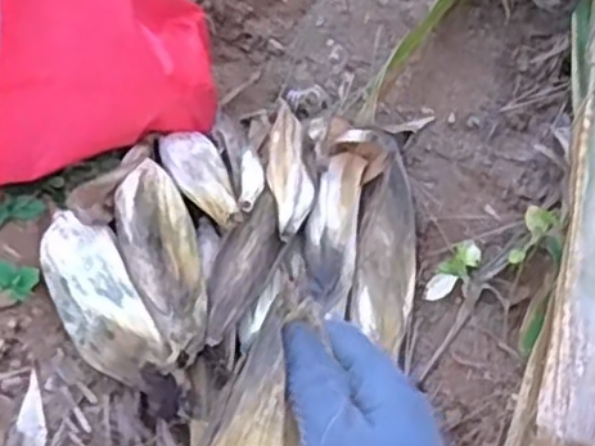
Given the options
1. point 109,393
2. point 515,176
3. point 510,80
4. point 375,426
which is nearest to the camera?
point 375,426

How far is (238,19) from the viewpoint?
1191 mm

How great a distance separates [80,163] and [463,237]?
0.439 metres

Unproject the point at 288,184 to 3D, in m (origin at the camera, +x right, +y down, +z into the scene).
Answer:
(-0.009, -0.040, 0.861)

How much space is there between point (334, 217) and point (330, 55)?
0.379 m

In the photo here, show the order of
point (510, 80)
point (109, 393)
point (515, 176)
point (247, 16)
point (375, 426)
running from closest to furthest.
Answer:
point (375, 426) → point (109, 393) → point (515, 176) → point (510, 80) → point (247, 16)

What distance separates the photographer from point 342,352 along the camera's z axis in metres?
0.357

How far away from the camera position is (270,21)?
3.972 feet

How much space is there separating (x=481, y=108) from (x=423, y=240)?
0.213m

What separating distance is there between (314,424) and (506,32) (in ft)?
2.820

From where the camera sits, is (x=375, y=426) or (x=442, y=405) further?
(x=442, y=405)

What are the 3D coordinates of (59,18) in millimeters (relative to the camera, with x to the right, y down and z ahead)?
(-226, -195, 804)

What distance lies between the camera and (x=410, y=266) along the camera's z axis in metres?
0.883

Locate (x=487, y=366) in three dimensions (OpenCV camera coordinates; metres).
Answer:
(0.189, 0.143, 0.814)

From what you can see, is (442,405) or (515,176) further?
(515,176)

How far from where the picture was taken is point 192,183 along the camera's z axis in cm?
88.5

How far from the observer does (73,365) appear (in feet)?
2.743

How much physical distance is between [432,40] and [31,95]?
1.725 feet

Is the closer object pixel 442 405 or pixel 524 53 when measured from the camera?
pixel 442 405

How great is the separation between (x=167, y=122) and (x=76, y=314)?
25.3 cm

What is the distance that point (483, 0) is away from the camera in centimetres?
108.7

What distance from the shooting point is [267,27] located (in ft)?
3.941

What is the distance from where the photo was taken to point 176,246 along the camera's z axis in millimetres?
838
